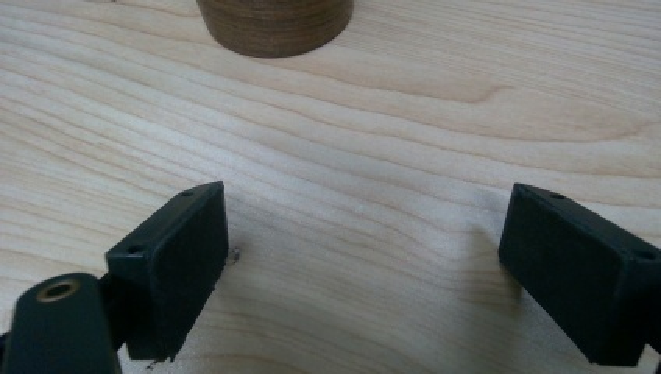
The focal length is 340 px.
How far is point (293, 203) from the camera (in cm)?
10.9
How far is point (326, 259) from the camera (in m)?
0.101
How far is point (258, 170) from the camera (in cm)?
11.5
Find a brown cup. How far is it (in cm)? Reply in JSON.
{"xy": [262, 27], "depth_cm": 12.6}
